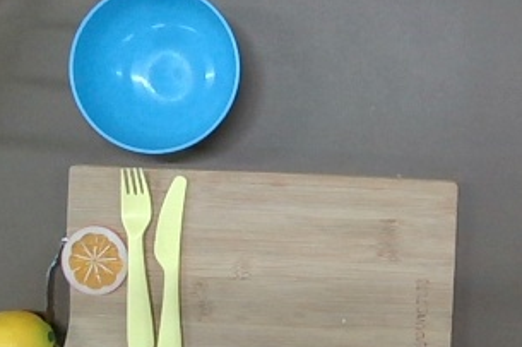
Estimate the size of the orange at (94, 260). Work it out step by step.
Real span ≈ 5.6 cm
Opposite edges: (94, 226), (94, 293)
Span in pixels = 293 − 226 = 67 px
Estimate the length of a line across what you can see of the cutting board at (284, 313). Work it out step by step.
Real span ≈ 32.1 cm
Opposite edges: (73, 303), (450, 321)
Span in pixels = √((450 − 73)² + (321 − 303)²) = 377 px
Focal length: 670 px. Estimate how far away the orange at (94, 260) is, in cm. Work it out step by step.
Depth = focal length × real span / span in pixels = 670 × 5.6 / 67 = 56.0 cm
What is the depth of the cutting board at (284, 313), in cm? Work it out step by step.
Depth = focal length × real span / span in pixels = 670 × 32.1 / 377 = 57.0 cm
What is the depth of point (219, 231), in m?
0.561
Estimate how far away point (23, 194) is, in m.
0.573
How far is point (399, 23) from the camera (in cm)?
57.4
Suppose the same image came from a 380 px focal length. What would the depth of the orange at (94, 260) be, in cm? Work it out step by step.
Depth = focal length × real span / span in pixels = 380 × 5.6 / 67 = 31.8 cm
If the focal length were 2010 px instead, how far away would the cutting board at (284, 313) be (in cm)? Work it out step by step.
Depth = focal length × real span / span in pixels = 2010 × 32.1 / 377 = 171.1 cm
